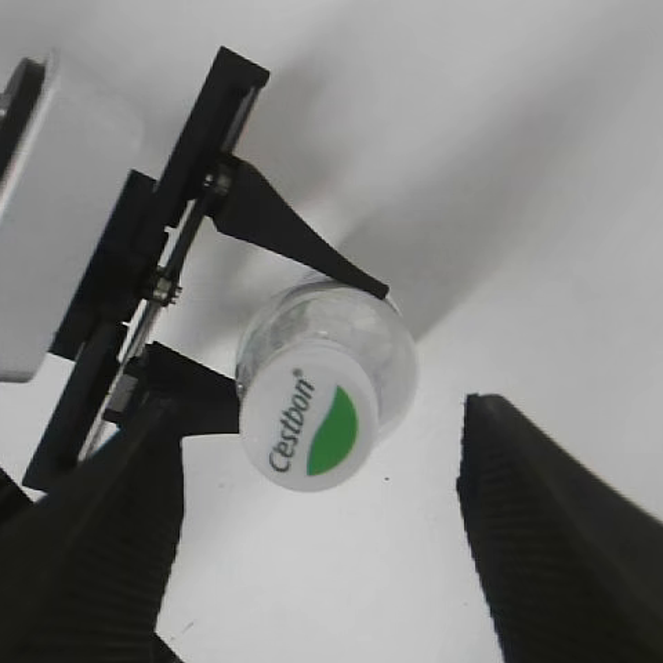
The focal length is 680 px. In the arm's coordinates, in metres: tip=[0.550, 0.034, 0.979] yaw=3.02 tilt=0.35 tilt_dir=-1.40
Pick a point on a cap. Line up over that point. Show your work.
Cap: pixel (308, 421)
Where the gripper would land: (334, 409)
Offset right in the picture ≈ -0.006 m
Offset up in the picture ≈ -0.003 m
Picture right, in the arm's axes = (cos(yaw), sin(yaw)) = (cos(3.02), sin(3.02)) = (-0.993, 0.121)
Picture up, in the arm's axes = (-sin(yaw), cos(yaw)) = (-0.121, -0.993)
Move = offset right * picture right + offset up * picture up = -0.006 * (-0.993, 0.121) + (-0.003) * (-0.121, -0.993) = (0.006, 0.002) m
Target = tip + move = (0.550, 0.034) + (0.006, 0.002) = (0.556, 0.036) m
Length of the move = sqrt(0.006^2 + 0.002^2) = 0.006 m
Lined up to begin with (within 0.02 m)? 0.006 < 0.02, so yes
